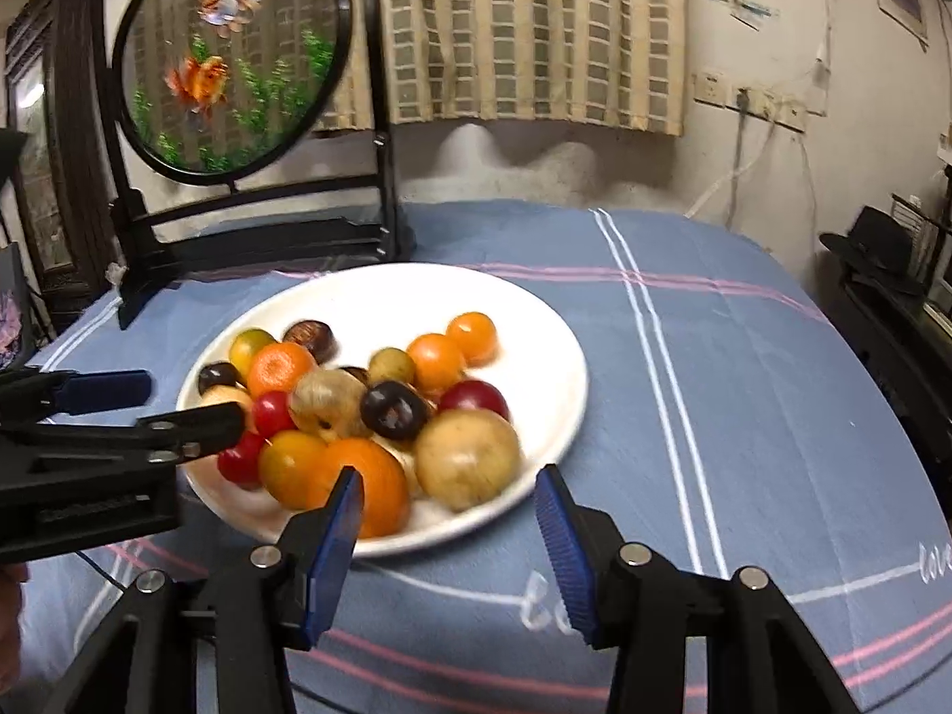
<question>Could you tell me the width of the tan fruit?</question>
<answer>4.4 centimeters</answer>
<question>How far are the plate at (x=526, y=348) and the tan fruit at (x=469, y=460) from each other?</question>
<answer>13.3 centimeters</answer>
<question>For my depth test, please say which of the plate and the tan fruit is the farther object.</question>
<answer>The plate</answer>
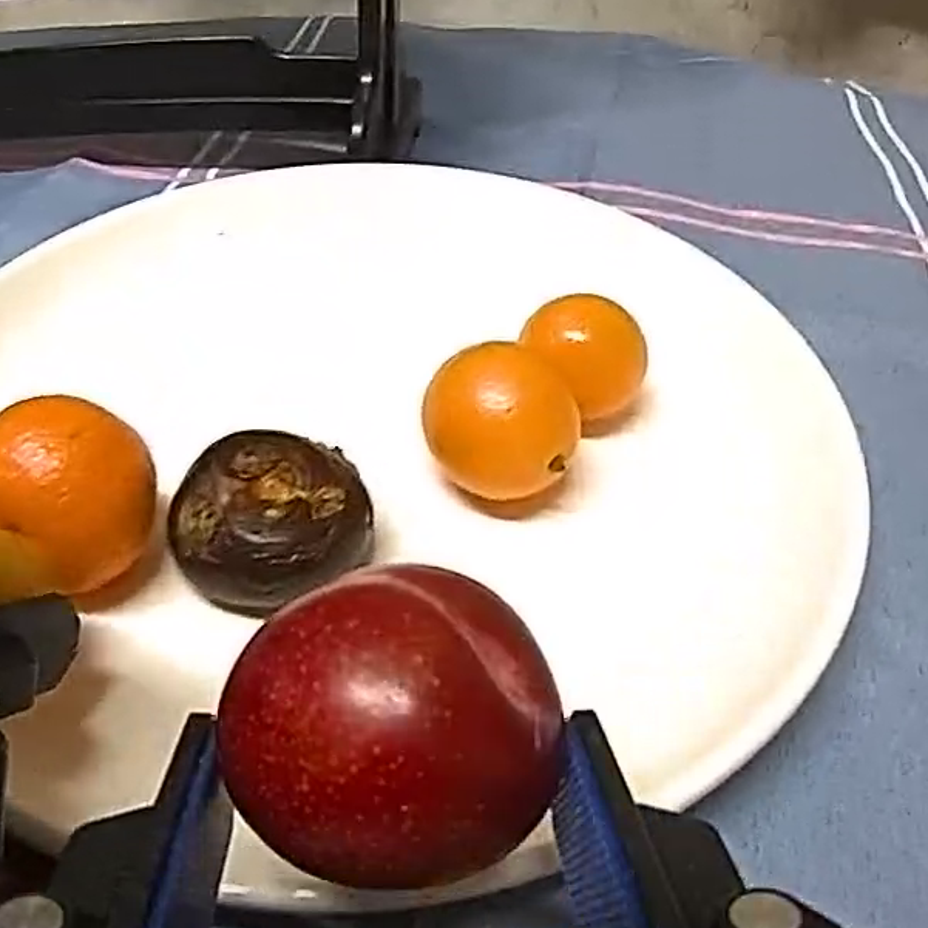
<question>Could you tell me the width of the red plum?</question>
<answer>3.9 centimeters</answer>
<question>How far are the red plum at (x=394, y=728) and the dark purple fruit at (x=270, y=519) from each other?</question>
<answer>11.0 centimeters</answer>
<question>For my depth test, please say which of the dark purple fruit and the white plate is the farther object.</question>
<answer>The white plate</answer>
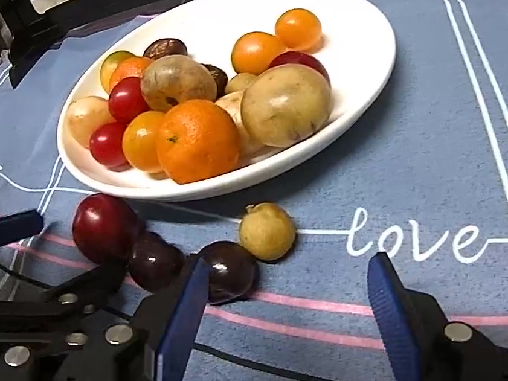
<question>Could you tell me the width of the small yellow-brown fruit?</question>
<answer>2.8 centimeters</answer>
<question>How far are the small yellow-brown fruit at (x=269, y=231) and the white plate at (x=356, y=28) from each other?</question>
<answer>17.6 centimeters</answer>
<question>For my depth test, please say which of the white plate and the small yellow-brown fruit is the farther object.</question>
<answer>The white plate</answer>
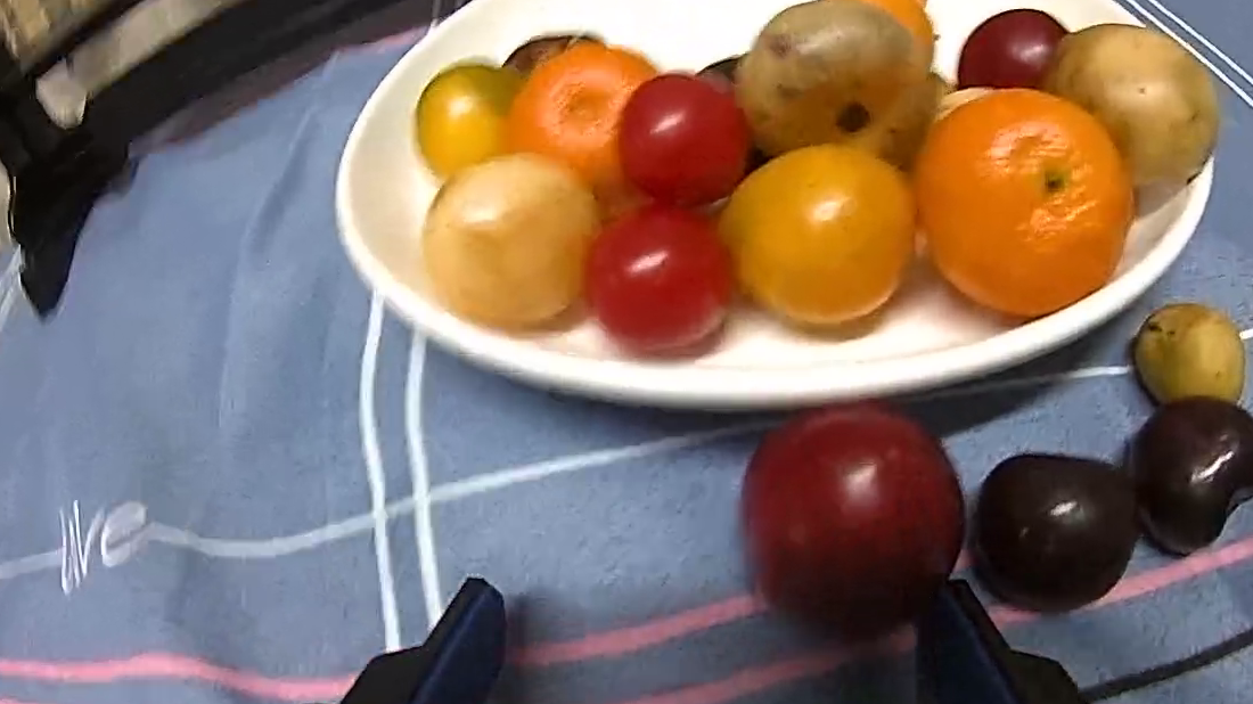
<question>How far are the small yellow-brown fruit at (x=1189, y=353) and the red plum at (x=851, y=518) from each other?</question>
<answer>8.9 centimeters</answer>
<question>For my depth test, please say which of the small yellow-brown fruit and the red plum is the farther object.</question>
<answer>The small yellow-brown fruit</answer>
